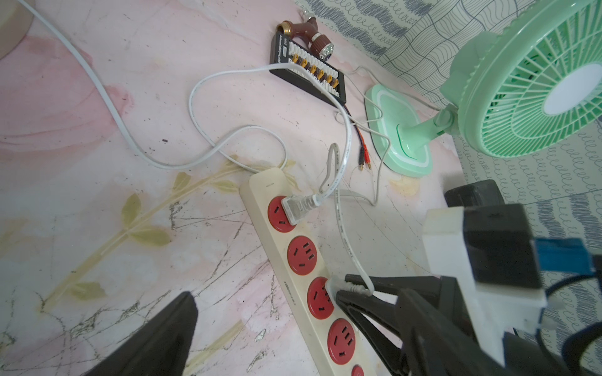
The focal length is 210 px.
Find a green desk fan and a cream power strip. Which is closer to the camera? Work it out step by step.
Green desk fan: pixel (521, 88), depth ≈ 25.9 cm
Cream power strip: pixel (329, 332), depth ≈ 21.2 cm
Depths: 21.2 < 25.9
Answer: cream power strip
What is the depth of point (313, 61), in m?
0.356
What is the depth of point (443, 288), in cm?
16.4
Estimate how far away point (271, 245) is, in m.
0.217
